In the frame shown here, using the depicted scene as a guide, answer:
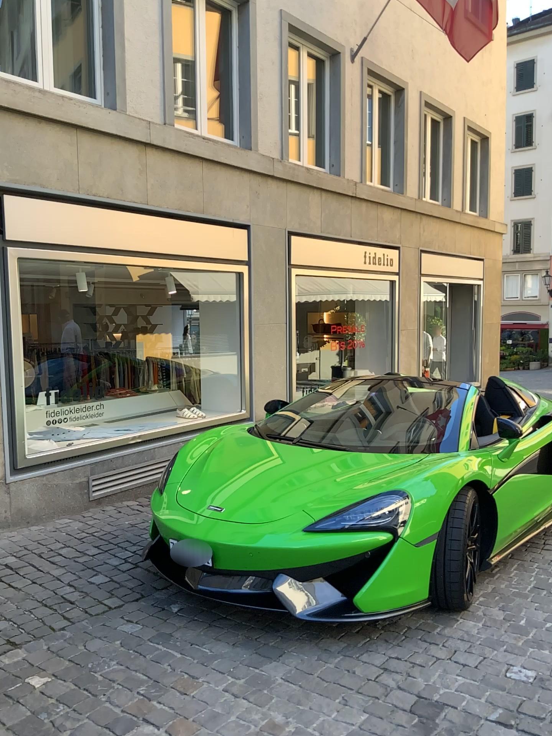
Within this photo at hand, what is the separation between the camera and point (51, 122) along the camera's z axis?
14.4 ft

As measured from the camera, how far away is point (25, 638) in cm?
292

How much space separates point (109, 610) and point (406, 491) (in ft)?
5.43

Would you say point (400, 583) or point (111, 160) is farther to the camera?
point (111, 160)

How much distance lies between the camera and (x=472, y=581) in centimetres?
350

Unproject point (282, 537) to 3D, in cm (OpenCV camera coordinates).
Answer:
(3, 78, 283)

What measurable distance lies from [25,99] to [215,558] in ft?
11.1

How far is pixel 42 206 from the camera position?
14.2 ft

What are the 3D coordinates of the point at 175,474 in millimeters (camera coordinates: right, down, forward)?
(-607, 644, 3705)

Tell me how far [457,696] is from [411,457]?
1.27 m

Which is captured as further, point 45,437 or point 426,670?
point 45,437

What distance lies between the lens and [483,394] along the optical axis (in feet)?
14.4

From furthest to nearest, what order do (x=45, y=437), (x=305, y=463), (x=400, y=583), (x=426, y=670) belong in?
(x=45, y=437) > (x=305, y=463) > (x=400, y=583) > (x=426, y=670)

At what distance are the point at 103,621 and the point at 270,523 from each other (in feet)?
3.29

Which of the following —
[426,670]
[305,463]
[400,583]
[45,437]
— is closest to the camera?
[426,670]

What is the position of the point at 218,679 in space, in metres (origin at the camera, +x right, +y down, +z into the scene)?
(-0.23, 1.28, 2.53)

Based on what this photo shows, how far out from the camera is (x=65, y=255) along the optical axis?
4.54 m

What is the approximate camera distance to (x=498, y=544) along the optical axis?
3762 millimetres

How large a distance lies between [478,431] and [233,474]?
2016mm

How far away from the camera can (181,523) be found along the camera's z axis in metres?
3.14

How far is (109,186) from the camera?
4.71m

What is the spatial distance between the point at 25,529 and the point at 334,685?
2704 millimetres

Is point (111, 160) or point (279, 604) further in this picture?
point (111, 160)
